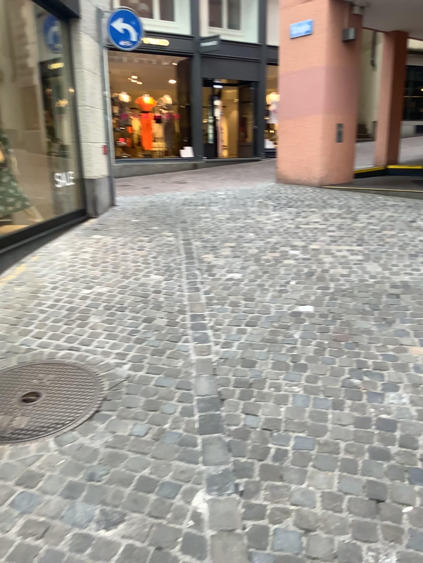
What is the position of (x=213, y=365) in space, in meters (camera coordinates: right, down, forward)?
(0.02, 0.53, 2.74)

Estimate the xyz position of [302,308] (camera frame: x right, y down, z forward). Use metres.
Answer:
(0.67, 0.24, 3.41)

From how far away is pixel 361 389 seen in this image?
2.43m

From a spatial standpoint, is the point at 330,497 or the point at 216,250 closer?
the point at 330,497

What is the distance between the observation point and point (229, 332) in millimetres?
3127

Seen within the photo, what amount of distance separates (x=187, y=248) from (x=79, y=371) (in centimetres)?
240

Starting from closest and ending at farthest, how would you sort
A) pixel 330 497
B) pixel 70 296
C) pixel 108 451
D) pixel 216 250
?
pixel 330 497
pixel 108 451
pixel 70 296
pixel 216 250

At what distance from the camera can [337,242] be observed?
4.83 m

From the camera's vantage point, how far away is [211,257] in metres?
4.60

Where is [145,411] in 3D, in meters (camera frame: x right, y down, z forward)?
(-0.33, 0.68, 2.34)

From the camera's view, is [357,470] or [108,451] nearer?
[357,470]

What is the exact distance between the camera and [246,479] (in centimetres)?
191

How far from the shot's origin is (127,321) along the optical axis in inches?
129

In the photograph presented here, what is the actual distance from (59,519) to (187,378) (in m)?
1.04

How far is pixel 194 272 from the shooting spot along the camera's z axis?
4.21 metres

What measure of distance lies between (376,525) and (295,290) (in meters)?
2.21

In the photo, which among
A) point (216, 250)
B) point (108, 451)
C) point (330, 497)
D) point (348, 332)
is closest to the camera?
point (330, 497)

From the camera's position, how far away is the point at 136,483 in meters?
1.89

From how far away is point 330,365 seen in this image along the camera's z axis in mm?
2668

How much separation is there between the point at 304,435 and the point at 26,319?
84.5 inches

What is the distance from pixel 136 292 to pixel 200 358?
1.15m

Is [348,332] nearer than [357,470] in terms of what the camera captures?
No

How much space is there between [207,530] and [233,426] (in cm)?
58
